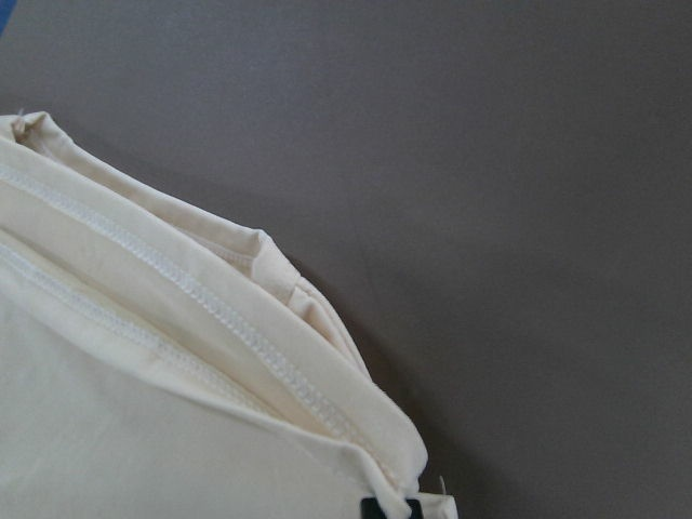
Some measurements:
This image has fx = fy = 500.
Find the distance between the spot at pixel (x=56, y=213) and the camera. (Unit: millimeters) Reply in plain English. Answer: The spot at pixel (x=56, y=213) has a depth from the camera of 216 millimetres.
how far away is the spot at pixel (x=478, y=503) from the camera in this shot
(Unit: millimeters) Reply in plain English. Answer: The spot at pixel (x=478, y=503) appears at a camera distance of 195 millimetres.
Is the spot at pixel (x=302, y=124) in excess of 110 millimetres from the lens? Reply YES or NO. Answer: YES
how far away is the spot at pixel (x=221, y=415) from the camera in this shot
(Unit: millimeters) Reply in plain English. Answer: In camera coordinates, the spot at pixel (x=221, y=415) has a depth of 192 millimetres.
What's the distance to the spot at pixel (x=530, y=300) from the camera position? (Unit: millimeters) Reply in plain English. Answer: Looking through the camera, the spot at pixel (x=530, y=300) is about 194 millimetres away.
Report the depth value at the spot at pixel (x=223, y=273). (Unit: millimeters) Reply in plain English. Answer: From the viewpoint of this photo, the spot at pixel (x=223, y=273) is 195 millimetres away.
